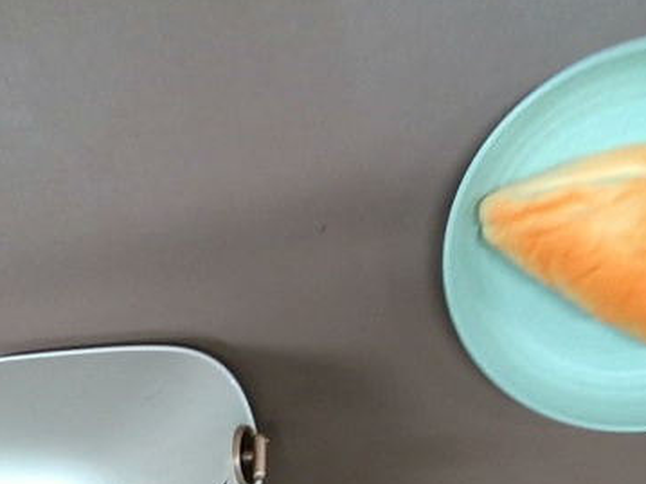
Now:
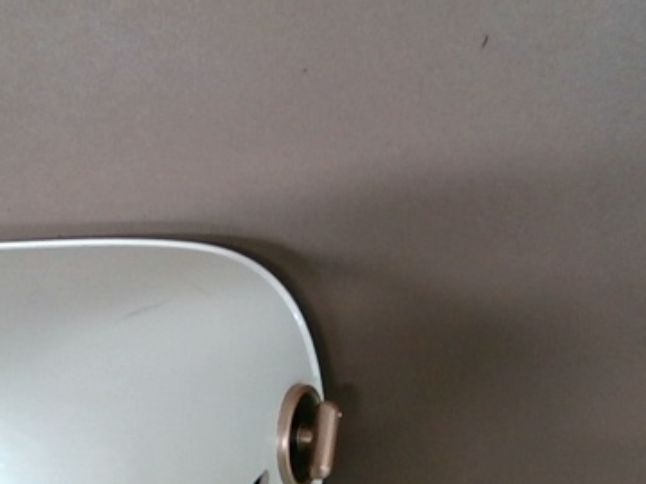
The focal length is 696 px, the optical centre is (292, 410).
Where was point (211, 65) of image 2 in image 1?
[167, 242]
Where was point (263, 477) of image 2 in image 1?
[227, 482]
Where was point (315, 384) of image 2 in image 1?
[250, 423]
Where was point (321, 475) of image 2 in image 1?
[260, 477]
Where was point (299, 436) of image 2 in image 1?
[245, 456]
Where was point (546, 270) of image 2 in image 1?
[374, 345]
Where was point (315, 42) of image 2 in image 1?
[228, 229]
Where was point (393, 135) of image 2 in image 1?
[279, 277]
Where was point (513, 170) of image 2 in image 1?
[348, 293]
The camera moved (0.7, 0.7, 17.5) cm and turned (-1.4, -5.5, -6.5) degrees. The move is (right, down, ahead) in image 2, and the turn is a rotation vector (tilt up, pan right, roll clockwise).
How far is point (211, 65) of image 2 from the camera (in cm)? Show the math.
Same point in image 1: (167, 242)
Lens distortion: small
With the camera's turn undone = (167, 242) rotated by (1.4, 5.5, 6.5) degrees = (255, 217)
Disparity in y = 217 - 65 = 152 px
Pixels from centre = 217 - 410 = -193 px
Depth = (focal length * move down - pixels from centre * move ahead) / disparity = (696 * 0.7 - (-193) * 17.5) / 152 = (487.2 - (-3377.5)) / 152 = 3864.7 / 152 = 25.4 cm
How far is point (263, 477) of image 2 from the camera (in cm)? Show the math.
Same point in image 1: (227, 482)
Lens distortion: small
With the camera's turn undone = (227, 482) rotated by (1.4, 5.5, 6.5) degrees = (287, 461)
Disparity in x = 287 - 263 = 24 px
Pixels from centre = 287 - 292 = -5 px
Depth = (focal length * move right - pixels from centre * move ahead) / disparity = (696 * 0.7 - (-5) * 17.5) / 24 = (487.2 - (-87.5)) / 24 = 574.7 / 24 = 23.9 cm
